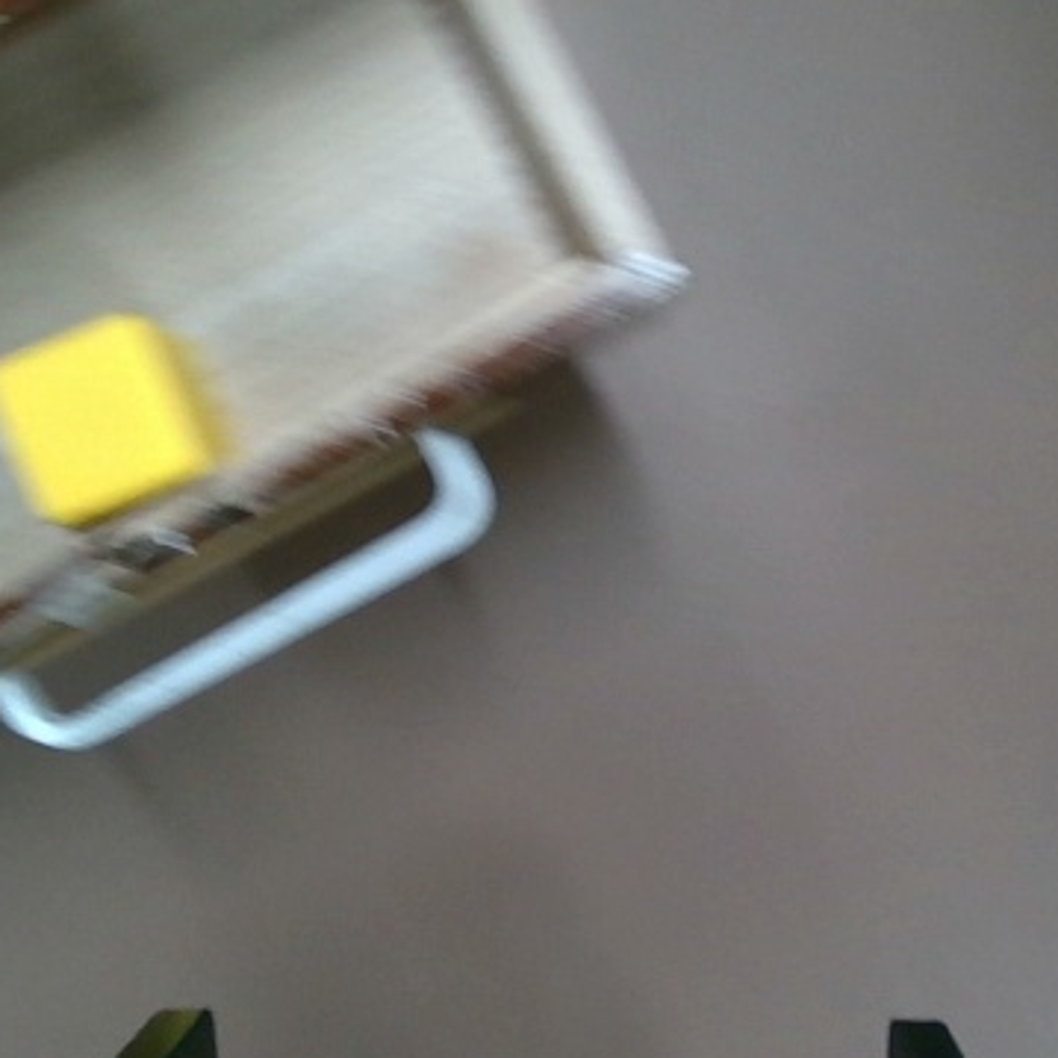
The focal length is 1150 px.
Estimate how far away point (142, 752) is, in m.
0.509
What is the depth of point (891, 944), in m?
0.527
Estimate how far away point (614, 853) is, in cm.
52.0
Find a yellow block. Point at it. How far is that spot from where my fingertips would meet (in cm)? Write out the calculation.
Where the fingertips would meet: at (562, 1047), depth: about 16.4 cm
Yellow block: at (104, 414), depth: about 33.3 cm
Ahead = object depth - fingertip depth = 33.3 - 16.4 = 16.9 cm
Right of the fingertips: about -14.6 cm
Down from the fingertips: about -12.4 cm
Straight-line distance = sqrt(ahead^2 + right^2 + down^2) = sqrt(16.9^2 + (-14.6)^2 + (-12.4)^2) = 25.5 cm
